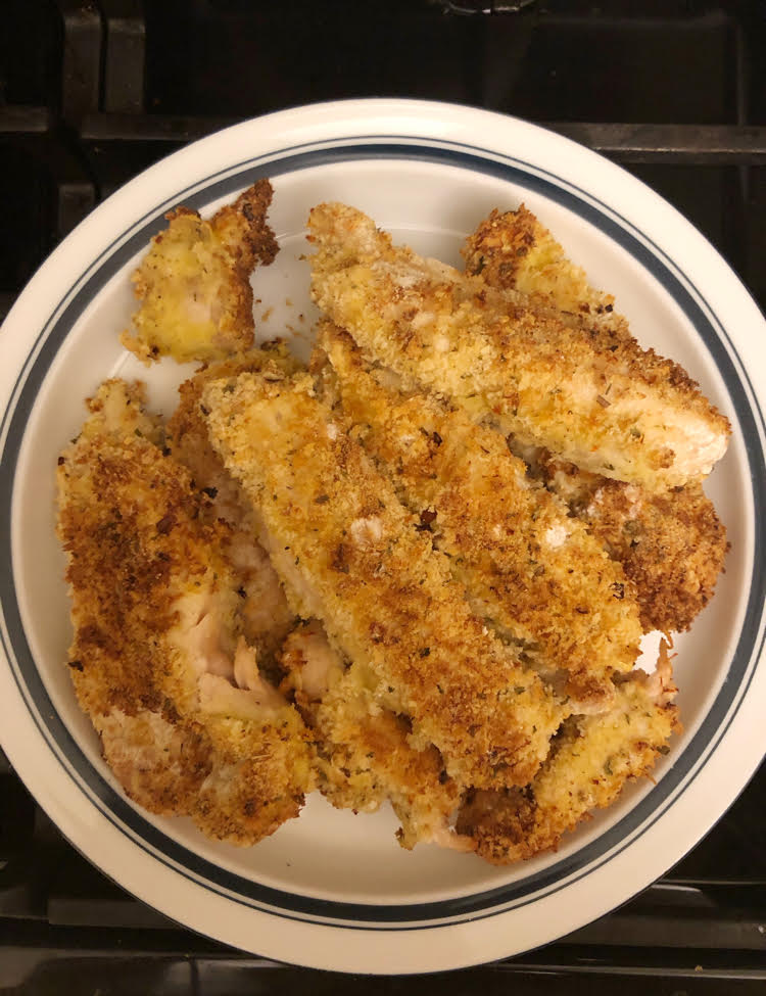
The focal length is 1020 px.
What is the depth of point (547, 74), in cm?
40.9
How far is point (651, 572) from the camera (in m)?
0.324
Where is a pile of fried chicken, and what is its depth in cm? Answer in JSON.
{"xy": [385, 537], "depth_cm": 30.7}
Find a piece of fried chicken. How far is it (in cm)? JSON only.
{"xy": [169, 638], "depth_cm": 30.7}
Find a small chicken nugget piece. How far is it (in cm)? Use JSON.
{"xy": [378, 582], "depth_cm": 30.5}
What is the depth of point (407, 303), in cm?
31.2
